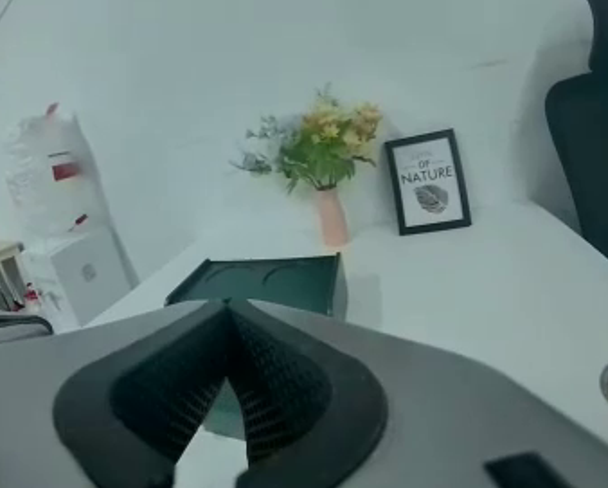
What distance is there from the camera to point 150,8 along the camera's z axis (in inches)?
19.51

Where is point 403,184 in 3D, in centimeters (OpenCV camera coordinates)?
(21.8, -11.9, 59.0)

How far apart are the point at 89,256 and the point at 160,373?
1.03 metres

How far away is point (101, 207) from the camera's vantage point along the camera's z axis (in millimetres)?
875

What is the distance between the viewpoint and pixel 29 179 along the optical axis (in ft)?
1.98

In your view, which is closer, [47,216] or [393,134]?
[393,134]

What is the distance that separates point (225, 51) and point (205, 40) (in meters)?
0.07

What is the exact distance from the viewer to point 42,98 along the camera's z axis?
710mm

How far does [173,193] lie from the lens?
767 mm

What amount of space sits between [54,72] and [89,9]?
0.34 metres

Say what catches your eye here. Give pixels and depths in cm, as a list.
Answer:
- box (270, 283): 41.0 cm

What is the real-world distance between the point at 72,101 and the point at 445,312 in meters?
1.25

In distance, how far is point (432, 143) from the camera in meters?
0.56

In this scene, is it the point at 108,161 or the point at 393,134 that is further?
the point at 108,161

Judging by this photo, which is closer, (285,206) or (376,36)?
(376,36)

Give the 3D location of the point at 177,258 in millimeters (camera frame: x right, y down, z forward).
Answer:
(-337, 52, 700)

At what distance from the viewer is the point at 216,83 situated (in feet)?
1.92

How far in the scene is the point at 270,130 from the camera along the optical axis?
0.57m
